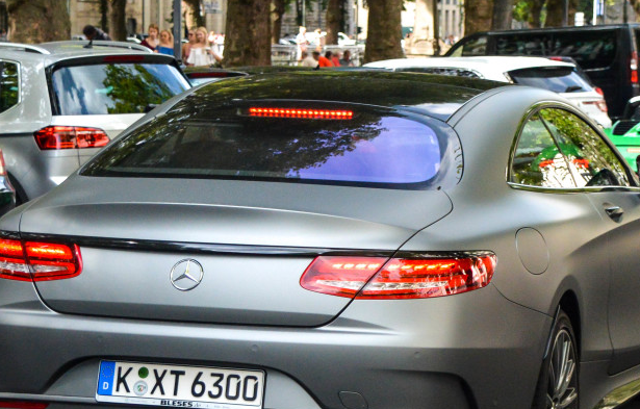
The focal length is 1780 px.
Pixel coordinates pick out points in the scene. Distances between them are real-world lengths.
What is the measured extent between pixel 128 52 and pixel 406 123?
8269 mm

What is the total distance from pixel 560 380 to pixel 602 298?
0.62m

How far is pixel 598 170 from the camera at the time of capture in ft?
23.0

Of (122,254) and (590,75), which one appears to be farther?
(590,75)

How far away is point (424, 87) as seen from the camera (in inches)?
250

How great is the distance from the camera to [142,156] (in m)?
6.00

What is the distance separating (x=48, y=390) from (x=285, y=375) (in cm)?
77

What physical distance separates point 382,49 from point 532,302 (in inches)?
1084

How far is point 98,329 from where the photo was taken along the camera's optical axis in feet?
17.6

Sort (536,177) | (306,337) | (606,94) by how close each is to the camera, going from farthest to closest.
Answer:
1. (606,94)
2. (536,177)
3. (306,337)

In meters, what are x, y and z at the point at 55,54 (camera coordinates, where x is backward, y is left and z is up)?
(-13.55, 2.00, 1.14)

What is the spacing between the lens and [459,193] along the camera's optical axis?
559 cm

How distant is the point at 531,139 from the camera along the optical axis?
6.32 m

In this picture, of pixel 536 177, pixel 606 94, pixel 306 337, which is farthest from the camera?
pixel 606 94

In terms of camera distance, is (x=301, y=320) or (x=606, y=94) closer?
(x=301, y=320)

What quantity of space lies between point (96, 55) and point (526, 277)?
8600 mm

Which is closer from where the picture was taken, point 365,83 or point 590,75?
point 365,83

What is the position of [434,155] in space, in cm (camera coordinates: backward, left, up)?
(-574, -37, 16)

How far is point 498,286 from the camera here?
17.8 ft

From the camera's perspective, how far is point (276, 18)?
232 ft

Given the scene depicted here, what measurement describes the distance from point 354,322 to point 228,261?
42cm

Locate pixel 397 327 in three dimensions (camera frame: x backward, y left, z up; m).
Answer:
(-5.17, -0.22, -0.36)

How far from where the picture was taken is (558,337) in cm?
584
